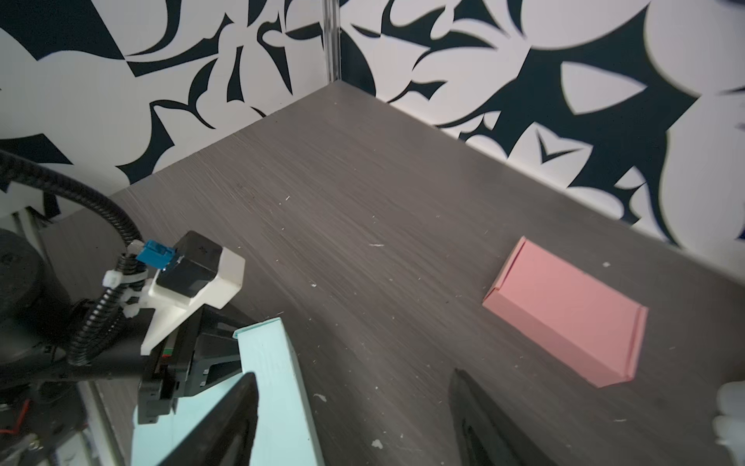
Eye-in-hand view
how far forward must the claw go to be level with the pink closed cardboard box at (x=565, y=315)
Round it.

Still 0.18 meters.

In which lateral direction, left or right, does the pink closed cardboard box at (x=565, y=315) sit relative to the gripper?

The pink closed cardboard box at (x=565, y=315)? right.

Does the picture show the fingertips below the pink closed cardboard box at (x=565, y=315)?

Yes.

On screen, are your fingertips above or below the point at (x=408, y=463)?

In the 2D image, the fingertips are above the point at (x=408, y=463).

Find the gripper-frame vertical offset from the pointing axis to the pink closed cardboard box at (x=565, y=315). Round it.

Go 0.13 meters down.

